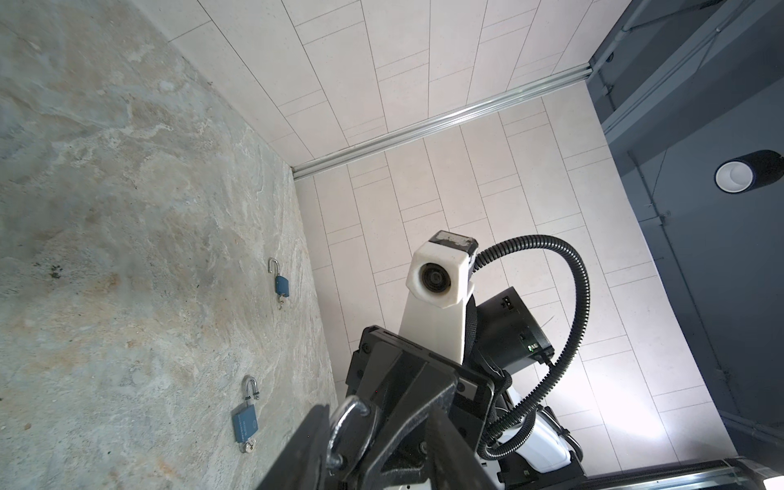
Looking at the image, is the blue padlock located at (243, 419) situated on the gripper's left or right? left
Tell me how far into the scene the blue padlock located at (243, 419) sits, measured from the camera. approximately 385mm
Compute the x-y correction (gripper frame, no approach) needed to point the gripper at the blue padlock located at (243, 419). left: 186mm and down: 270mm
